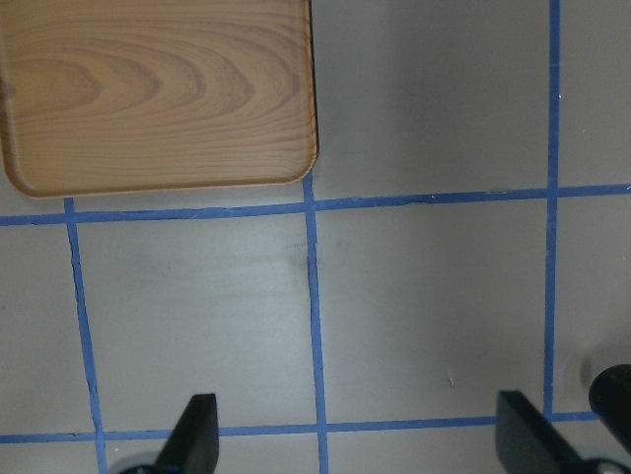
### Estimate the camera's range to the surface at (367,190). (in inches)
17.8

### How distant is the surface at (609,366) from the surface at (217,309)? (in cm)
41.5

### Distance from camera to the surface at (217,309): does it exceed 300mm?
Yes

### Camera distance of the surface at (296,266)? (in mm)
464

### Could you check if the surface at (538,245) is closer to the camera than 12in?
No

